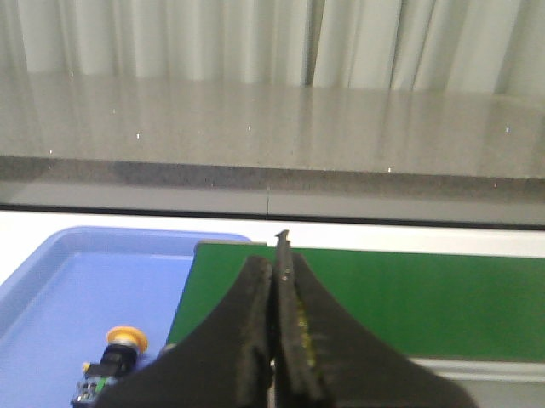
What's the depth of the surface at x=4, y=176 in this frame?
Measured from the camera, the surface at x=4, y=176 is 62.8 centimeters away.
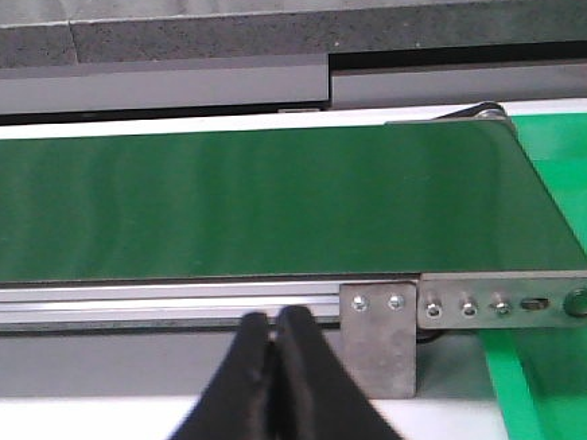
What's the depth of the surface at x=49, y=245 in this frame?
Measured from the camera, the surface at x=49, y=245 is 32.3 centimeters away.
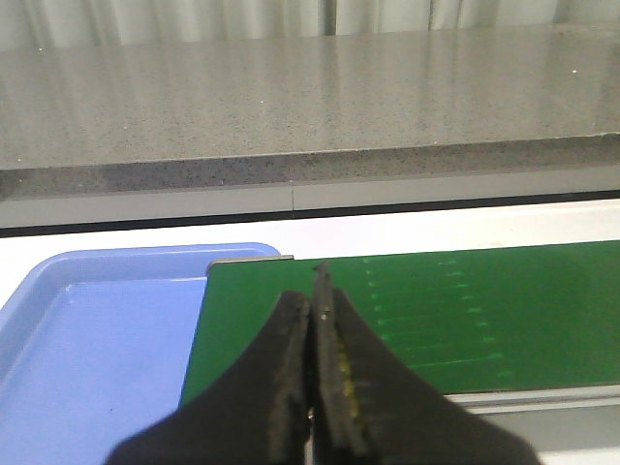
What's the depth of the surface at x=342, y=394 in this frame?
Measured from the camera, the surface at x=342, y=394 is 7.1 centimeters away.
